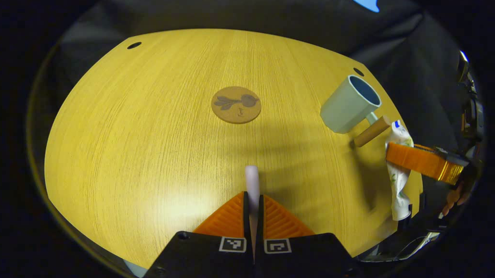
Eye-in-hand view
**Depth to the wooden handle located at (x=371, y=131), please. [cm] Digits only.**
18.3

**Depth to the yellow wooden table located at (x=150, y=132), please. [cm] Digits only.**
19.2

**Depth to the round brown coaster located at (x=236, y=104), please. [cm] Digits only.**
24.7

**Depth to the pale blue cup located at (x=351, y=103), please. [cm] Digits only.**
19.2

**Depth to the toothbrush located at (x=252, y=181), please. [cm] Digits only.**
14.1

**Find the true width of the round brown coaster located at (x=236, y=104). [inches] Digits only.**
3.2

